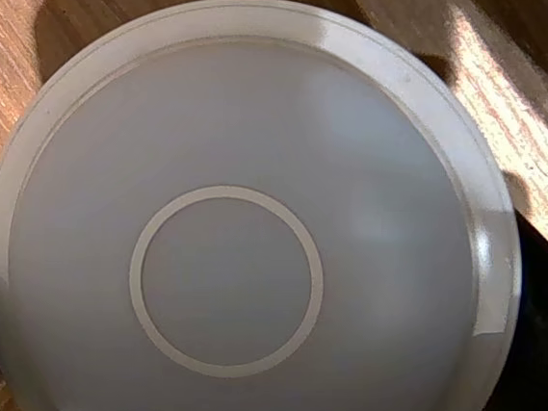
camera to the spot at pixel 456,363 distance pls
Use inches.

3.3 in

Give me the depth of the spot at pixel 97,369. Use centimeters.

7.9 cm

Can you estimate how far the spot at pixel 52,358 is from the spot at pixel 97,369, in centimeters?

0.6 cm

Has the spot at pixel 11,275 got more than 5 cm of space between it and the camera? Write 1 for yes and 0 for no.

1

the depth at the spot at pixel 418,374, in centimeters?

8.2 cm

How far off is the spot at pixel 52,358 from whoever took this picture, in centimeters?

7.9 cm

